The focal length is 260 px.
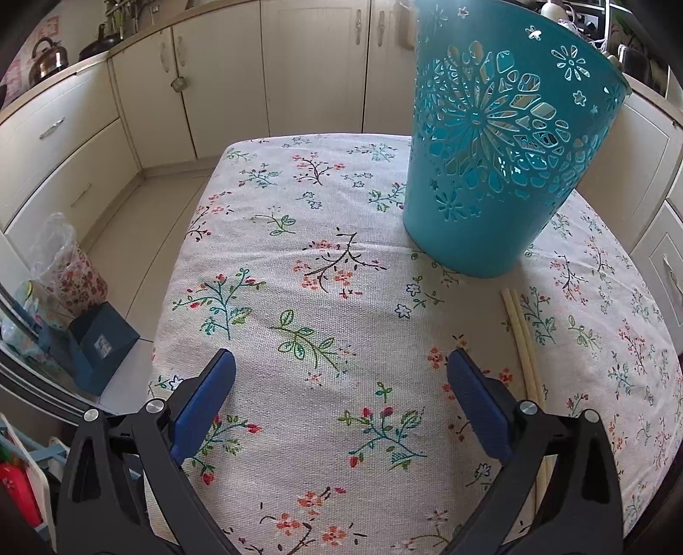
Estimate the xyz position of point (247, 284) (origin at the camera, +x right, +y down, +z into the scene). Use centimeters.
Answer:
(-5.4, 0.4, 14.8)

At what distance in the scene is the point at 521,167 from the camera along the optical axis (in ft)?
0.298

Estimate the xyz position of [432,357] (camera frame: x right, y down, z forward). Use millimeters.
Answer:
(48, 42, 126)

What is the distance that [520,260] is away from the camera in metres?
0.173

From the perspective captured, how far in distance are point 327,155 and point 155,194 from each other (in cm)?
111.5

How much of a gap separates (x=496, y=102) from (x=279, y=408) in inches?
6.48

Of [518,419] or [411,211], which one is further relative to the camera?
[411,211]

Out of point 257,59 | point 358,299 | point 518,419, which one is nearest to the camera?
point 518,419

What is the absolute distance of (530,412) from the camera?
2.34 inches

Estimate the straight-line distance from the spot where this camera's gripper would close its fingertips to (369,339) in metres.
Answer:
0.016

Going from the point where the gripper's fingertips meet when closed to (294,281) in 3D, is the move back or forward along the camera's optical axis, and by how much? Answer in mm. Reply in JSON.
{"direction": "forward", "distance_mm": 21}

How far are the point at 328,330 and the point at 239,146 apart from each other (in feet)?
0.789

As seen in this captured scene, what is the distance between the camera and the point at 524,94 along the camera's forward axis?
6.5 centimetres

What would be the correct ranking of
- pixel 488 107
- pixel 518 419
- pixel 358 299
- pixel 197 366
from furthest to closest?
pixel 358 299
pixel 197 366
pixel 488 107
pixel 518 419

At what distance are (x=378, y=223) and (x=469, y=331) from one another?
99 mm

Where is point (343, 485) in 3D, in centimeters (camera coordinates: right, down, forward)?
(0.2, 8.8, 8.6)

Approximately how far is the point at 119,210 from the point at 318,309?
1.310 m

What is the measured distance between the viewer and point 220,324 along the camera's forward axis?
131mm

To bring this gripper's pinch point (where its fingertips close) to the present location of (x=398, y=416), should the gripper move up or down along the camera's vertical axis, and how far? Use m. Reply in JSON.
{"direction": "down", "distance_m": 0.029}

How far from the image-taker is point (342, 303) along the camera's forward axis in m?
0.144

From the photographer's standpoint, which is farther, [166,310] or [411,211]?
[411,211]

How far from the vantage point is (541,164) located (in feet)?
0.276

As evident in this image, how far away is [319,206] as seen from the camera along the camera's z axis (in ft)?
0.640

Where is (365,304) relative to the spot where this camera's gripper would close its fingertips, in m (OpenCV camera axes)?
(0.014, -0.020, 0.013)

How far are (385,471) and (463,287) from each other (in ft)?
0.386

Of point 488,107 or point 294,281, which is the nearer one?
point 488,107

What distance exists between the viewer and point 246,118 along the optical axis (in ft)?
2.793
